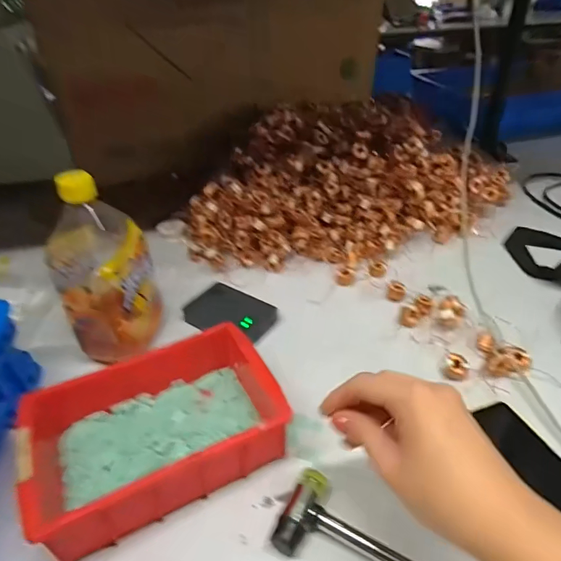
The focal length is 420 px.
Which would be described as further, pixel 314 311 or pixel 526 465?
pixel 314 311

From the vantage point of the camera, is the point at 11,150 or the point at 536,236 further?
the point at 11,150

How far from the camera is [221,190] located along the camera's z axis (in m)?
0.613

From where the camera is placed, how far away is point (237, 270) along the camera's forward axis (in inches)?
24.09

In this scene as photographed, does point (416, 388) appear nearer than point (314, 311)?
Yes

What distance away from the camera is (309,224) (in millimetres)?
613

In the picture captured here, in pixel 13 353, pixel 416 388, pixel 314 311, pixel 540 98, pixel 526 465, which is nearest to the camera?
pixel 416 388

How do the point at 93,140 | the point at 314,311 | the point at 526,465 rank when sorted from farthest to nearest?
the point at 93,140
the point at 314,311
the point at 526,465

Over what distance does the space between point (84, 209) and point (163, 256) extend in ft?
0.939

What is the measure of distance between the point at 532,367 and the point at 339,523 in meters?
0.275

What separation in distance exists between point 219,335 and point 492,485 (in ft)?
0.909

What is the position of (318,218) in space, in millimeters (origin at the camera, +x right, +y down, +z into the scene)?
(58, -94, 635)

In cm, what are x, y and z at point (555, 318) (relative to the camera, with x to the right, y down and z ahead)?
(32.8, 4.5, 50.0)

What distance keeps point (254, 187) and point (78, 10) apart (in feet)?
1.339

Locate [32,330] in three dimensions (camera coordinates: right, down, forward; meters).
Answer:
(-0.329, 0.066, 0.556)

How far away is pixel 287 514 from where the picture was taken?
317 mm

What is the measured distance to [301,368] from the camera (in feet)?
1.512

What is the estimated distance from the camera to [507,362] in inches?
16.61

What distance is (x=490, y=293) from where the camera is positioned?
542 millimetres

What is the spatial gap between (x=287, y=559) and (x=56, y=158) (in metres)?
1.098

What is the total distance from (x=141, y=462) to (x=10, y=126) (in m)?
0.909

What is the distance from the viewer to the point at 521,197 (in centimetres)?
73.1

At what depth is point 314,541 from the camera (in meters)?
0.315
